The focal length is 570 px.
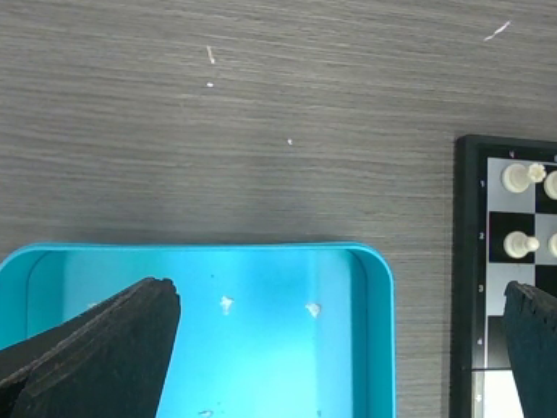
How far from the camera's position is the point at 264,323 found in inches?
12.86

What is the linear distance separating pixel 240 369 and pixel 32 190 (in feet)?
0.485

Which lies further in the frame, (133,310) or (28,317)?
(28,317)

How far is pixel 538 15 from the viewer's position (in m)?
0.366

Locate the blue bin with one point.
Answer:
[193, 255]

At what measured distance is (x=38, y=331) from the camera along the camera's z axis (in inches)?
12.19

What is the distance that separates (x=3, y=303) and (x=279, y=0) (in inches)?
8.73

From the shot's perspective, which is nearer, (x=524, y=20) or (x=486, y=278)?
(x=486, y=278)

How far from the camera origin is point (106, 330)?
0.110 meters

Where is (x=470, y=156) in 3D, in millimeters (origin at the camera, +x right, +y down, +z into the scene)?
(117, -32, 334)

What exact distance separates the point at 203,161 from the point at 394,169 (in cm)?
11.4

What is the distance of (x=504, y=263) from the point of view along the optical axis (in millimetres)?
330

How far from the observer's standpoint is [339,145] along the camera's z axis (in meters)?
0.341

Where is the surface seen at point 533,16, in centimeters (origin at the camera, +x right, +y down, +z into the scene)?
(17.1, -13.0, 36.5)

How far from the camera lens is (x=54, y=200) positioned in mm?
320

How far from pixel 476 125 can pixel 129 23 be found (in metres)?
0.216

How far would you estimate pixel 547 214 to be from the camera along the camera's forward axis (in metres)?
0.336

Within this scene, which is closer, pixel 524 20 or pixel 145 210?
pixel 145 210
